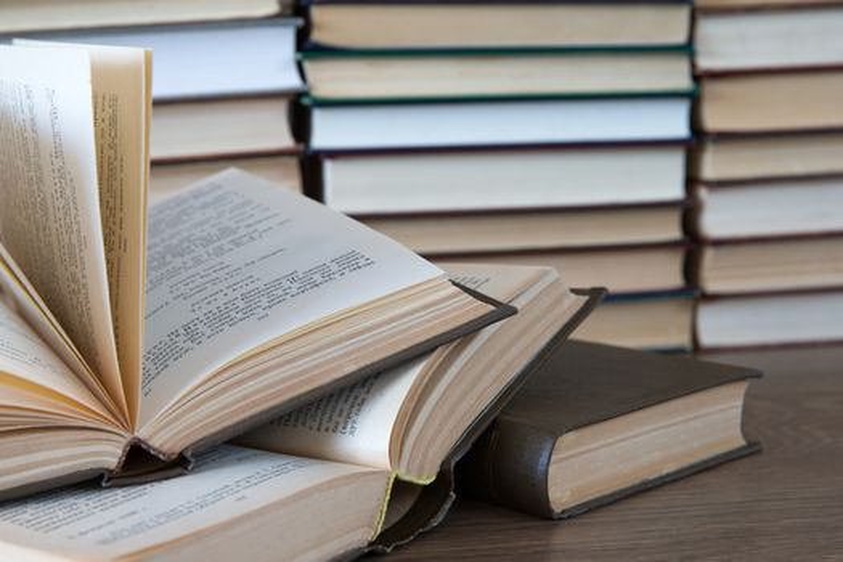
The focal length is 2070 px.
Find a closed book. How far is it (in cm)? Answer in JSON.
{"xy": [500, 122], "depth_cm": 116.6}
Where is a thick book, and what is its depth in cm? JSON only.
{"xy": [493, 73], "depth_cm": 115.8}
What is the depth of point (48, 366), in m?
0.698
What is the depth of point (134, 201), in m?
0.691
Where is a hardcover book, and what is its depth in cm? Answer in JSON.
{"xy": [606, 429], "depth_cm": 75.4}
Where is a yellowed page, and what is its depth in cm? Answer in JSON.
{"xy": [122, 196], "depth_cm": 69.6}
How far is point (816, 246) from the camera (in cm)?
122.8
